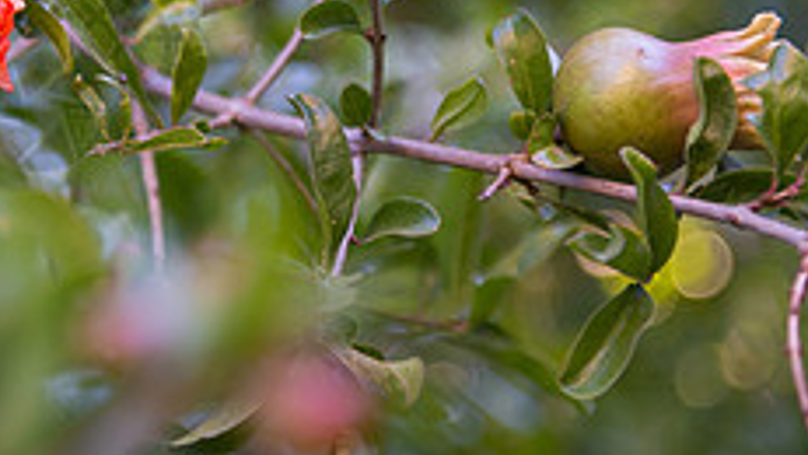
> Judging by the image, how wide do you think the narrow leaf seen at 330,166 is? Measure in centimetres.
1.0 centimetres
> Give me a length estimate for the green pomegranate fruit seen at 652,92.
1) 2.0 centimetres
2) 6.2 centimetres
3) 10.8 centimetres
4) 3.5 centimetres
2) 6.2 centimetres
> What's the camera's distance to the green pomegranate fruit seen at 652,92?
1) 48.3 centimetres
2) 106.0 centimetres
1) 48.3 centimetres
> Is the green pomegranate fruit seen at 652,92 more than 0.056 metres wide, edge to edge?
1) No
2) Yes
1) No
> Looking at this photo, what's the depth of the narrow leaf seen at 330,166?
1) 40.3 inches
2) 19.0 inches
2) 19.0 inches
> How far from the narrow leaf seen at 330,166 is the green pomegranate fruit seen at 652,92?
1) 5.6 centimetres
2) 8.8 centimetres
2) 8.8 centimetres
